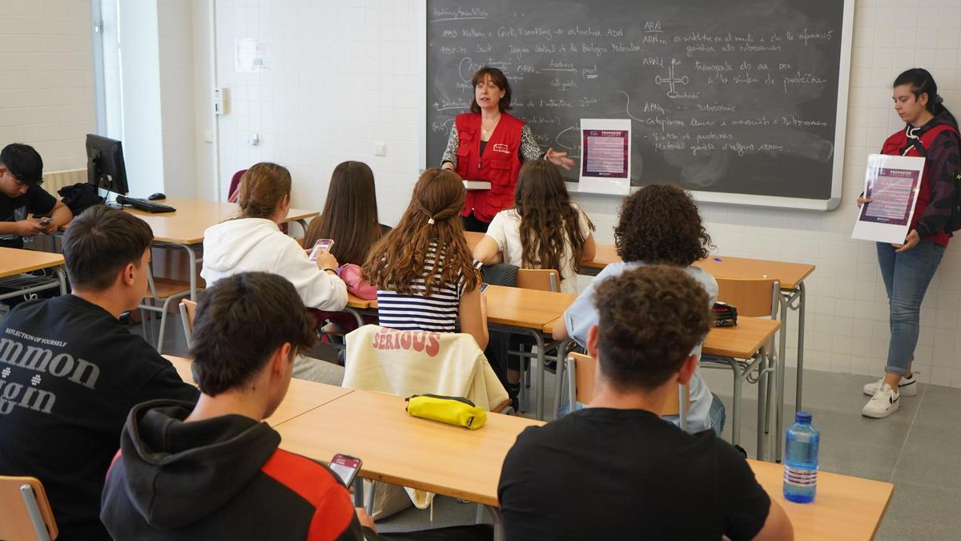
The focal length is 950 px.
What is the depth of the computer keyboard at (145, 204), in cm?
609.4
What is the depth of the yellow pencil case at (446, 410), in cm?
258.0
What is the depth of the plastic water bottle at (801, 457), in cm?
213.3
